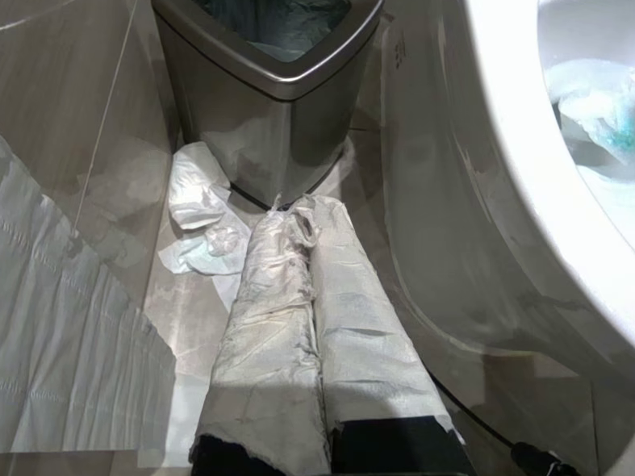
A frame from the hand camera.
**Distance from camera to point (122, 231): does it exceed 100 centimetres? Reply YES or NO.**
NO

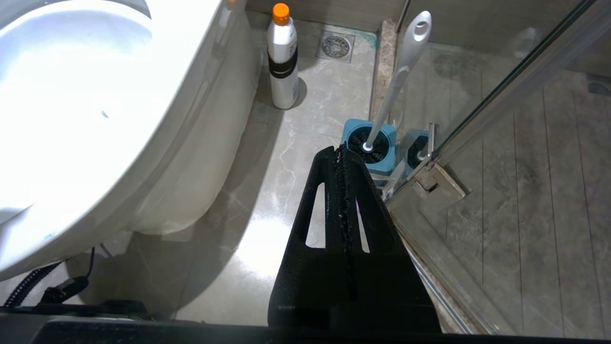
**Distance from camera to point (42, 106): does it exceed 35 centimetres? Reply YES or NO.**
YES

